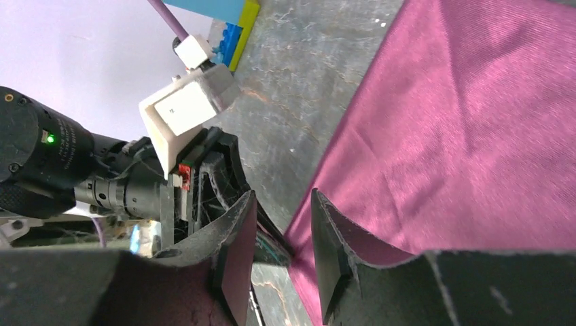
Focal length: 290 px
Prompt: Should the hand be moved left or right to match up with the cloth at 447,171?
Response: Right

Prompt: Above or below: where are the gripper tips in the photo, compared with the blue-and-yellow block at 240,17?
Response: Below

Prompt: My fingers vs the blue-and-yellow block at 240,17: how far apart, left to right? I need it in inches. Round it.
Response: 2 in left

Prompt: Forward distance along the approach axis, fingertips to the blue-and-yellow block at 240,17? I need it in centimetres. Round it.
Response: 29 cm

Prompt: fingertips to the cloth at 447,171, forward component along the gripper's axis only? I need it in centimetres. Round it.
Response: 1 cm

